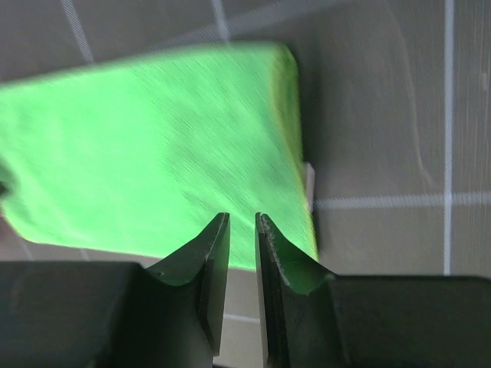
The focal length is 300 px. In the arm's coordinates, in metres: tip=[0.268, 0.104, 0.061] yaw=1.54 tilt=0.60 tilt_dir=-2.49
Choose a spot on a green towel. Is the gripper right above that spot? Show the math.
Green towel: at (125, 153)
Going straight down, the gripper lands at: (268, 188)
Offset right in the picture ≈ -0.114 m
Offset up in the picture ≈ 0.004 m
Picture right, in the arm's axes = (cos(yaw), sin(yaw)) = (cos(1.54), sin(1.54)) = (0.031, 1.000)
Picture up, in the arm's axes = (-sin(yaw), cos(yaw)) = (-1.000, 0.031)
Move = offset right × picture right + offset up × picture up = -0.114 × (0.031, 1.000) + 0.004 × (-1.000, 0.031) = (-0.008, -0.114) m
Goal = tip + move = (0.268, 0.104) + (-0.008, -0.114) = (0.260, -0.010) m
Length of the move = √((-0.008)² + (-0.114)²) = 0.114 m
Lined up (within 0.02 m)? 0.114 ≥ 0.02, so no
